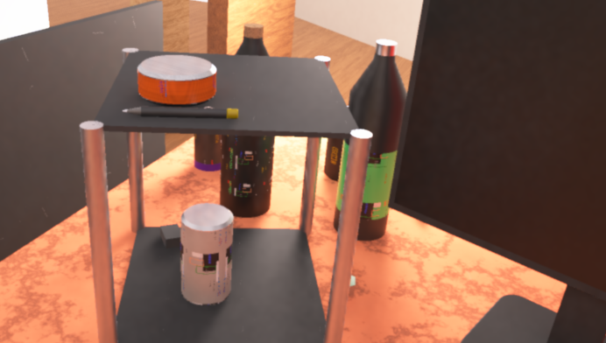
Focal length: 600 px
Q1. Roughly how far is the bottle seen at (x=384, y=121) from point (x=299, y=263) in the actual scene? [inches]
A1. 9.5

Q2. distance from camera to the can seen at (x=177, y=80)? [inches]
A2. 24.5

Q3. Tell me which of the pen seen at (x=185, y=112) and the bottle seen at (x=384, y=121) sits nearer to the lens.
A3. pen

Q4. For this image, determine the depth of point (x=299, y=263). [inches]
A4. 35.0

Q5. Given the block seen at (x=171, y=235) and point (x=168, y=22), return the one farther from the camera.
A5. point (x=168, y=22)

